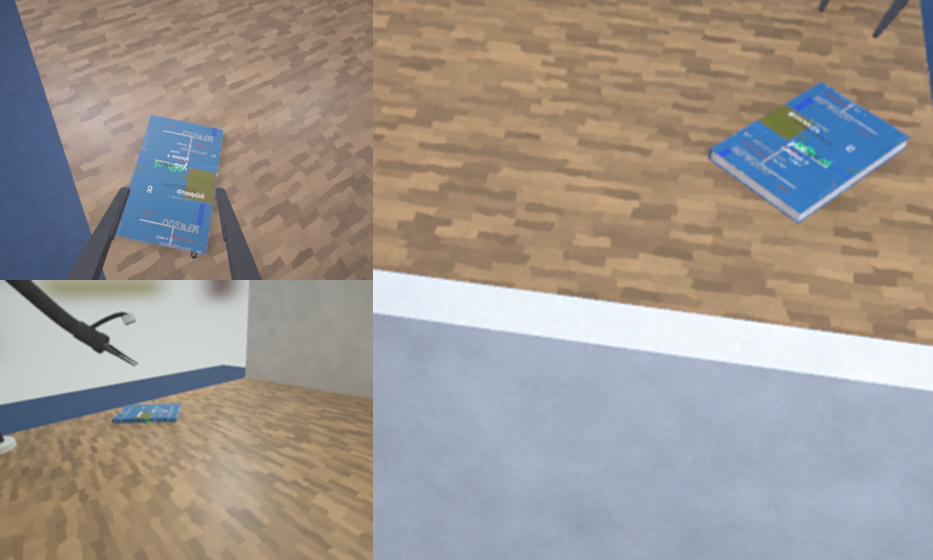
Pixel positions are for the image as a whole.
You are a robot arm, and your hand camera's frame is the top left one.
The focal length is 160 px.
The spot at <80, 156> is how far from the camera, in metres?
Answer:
0.290
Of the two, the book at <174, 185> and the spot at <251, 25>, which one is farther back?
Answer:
spot at <251, 25>
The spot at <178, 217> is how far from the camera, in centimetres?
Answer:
25.5
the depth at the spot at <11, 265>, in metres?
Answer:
0.857
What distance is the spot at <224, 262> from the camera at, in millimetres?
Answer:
254
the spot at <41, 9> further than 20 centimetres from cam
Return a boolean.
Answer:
true
